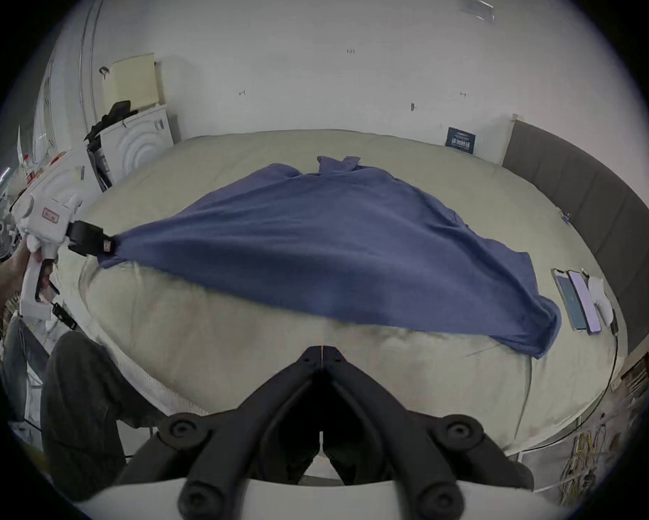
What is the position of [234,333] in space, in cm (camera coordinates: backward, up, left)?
(-18.3, -7.5, 9.1)

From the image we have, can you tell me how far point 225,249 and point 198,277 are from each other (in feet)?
0.161

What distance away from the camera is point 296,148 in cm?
59.8

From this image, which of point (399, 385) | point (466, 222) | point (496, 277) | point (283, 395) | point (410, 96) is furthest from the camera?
point (410, 96)

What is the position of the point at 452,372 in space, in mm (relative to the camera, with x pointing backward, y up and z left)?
(-153, -112, -127)

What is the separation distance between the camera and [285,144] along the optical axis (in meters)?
0.644

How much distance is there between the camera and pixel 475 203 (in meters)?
0.366

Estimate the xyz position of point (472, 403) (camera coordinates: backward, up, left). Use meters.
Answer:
(-0.125, -0.140, -0.144)

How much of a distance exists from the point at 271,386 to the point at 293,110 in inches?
48.80

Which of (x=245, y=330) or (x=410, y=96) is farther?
(x=410, y=96)

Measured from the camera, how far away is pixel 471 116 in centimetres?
70.8

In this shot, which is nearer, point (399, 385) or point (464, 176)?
point (399, 385)

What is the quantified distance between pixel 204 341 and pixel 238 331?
0.133 ft

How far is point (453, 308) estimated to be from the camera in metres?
0.199

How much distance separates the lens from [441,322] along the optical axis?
0.189 meters

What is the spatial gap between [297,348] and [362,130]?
1120 mm

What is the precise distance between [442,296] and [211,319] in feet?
0.861

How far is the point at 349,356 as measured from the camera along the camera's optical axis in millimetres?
167

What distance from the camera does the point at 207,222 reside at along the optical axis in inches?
9.99

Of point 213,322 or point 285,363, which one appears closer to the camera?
point 285,363

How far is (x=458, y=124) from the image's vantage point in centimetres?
76.8

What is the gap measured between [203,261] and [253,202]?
0.120m

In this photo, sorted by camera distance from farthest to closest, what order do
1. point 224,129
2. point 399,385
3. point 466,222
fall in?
point 224,129, point 466,222, point 399,385
